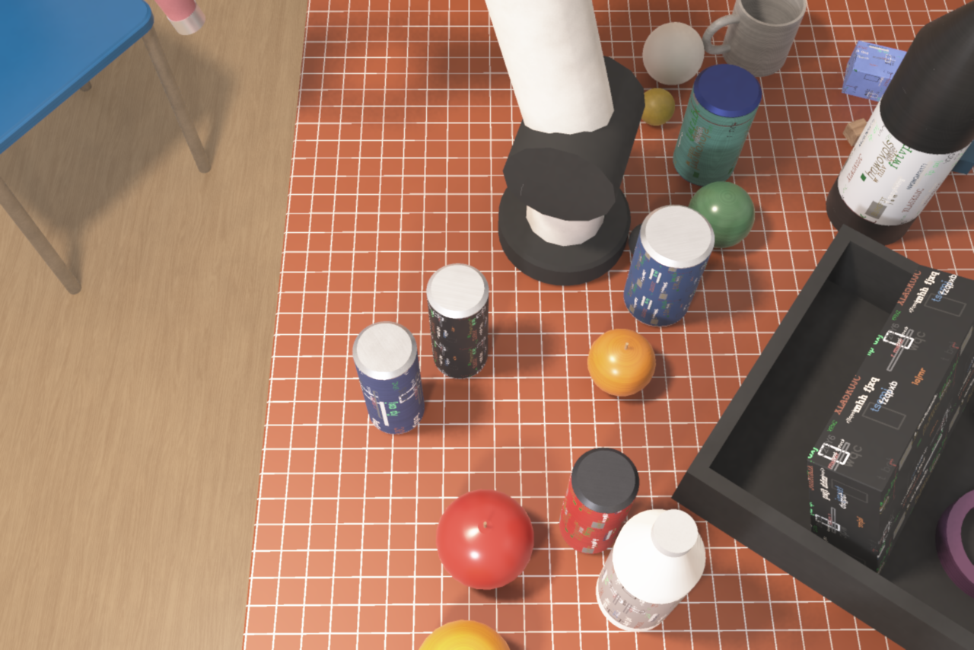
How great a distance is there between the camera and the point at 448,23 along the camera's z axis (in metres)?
1.14

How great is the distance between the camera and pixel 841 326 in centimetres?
95.8

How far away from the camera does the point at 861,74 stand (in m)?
1.06

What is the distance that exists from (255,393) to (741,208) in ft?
3.97

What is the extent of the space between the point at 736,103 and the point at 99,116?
1.72 metres

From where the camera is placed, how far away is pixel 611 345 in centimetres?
88.8

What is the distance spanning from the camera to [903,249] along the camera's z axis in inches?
39.48

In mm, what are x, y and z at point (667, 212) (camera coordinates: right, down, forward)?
(162, -101, 875)

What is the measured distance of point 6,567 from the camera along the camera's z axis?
68.86 inches

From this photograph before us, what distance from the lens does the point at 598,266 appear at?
0.96 meters

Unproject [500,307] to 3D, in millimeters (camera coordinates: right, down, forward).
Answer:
(13, -17, 969)

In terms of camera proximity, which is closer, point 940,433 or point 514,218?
point 940,433

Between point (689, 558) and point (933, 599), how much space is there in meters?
0.29

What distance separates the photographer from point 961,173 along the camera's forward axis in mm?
1045

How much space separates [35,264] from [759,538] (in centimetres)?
170.9

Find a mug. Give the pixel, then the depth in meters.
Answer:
(756,36), 1.054 meters

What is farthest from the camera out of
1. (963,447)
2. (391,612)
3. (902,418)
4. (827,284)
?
(827,284)

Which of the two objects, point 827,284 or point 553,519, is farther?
point 827,284

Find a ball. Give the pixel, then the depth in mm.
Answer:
[725, 211], 947 mm
